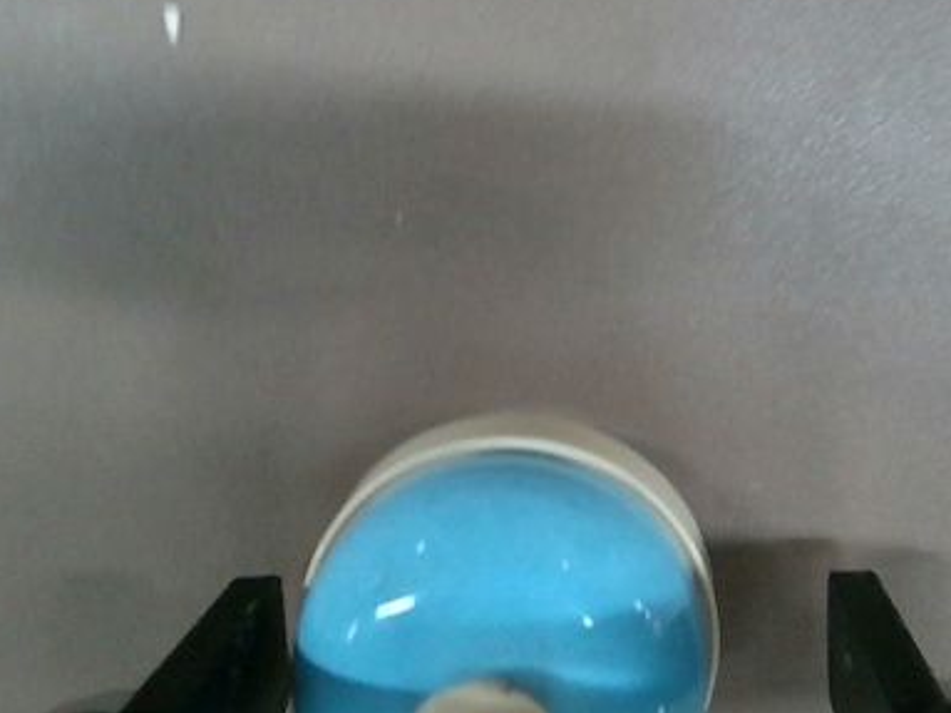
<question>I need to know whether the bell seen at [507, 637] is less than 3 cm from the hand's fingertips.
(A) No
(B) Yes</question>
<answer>(A) No</answer>
